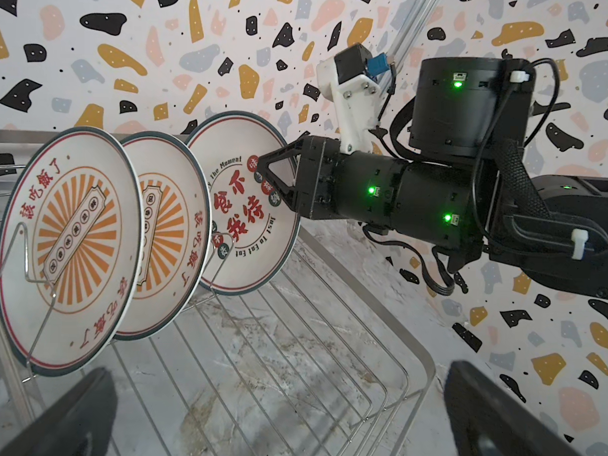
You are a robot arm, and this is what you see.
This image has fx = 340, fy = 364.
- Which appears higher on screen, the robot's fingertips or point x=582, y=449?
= the robot's fingertips
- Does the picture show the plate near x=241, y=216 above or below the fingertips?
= above
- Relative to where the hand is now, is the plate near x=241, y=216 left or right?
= left
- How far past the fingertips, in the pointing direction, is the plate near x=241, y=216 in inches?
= 11.3
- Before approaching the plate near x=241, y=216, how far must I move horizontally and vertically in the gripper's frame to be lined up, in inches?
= left by 1.6, down by 4.5
